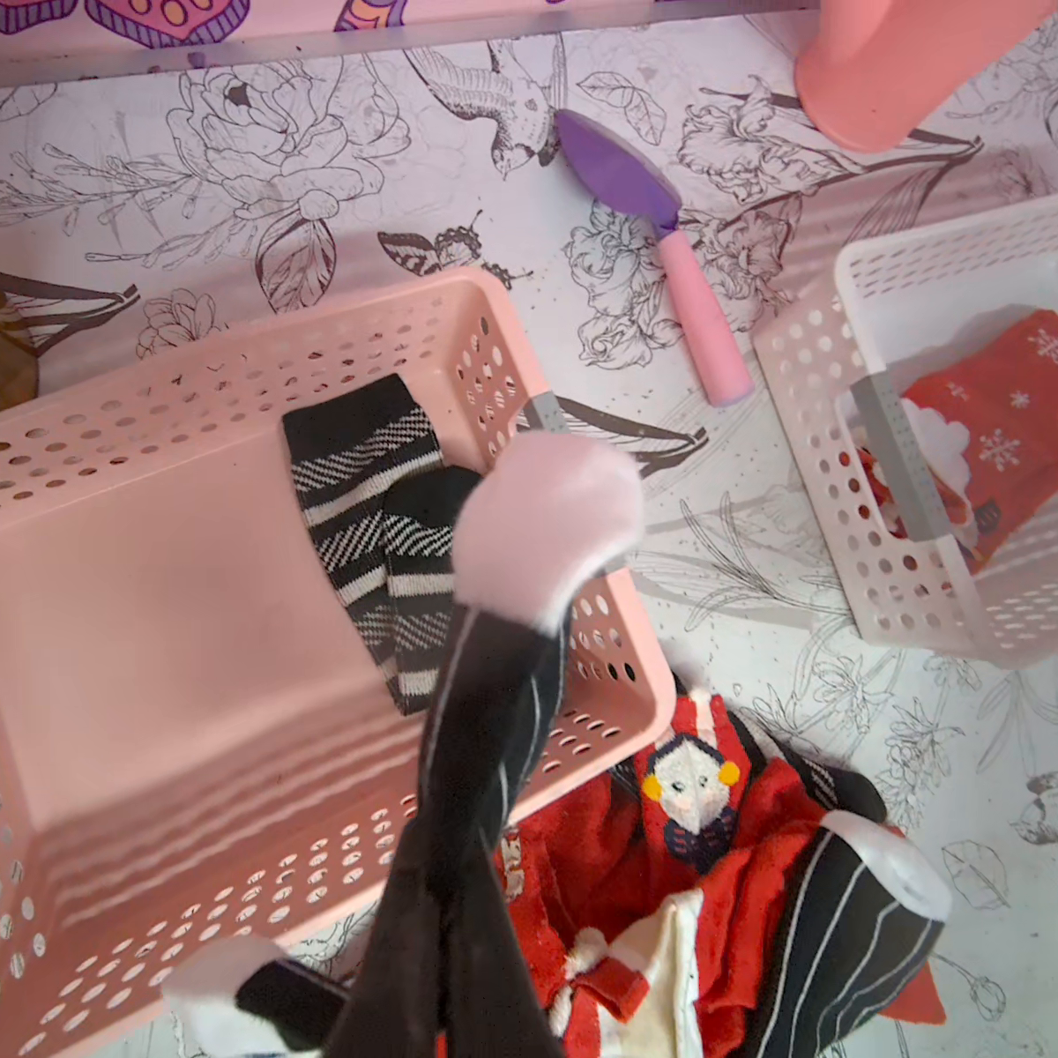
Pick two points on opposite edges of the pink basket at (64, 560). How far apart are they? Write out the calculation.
True span ~ 21.1 cm
Edges: (99, 378), (302, 936)
Span in pixels = sqrt((302 - 99)**2 + (936 - 378)**2) = 594 px
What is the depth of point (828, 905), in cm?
26.8
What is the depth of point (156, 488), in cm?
30.7
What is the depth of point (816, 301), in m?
0.32
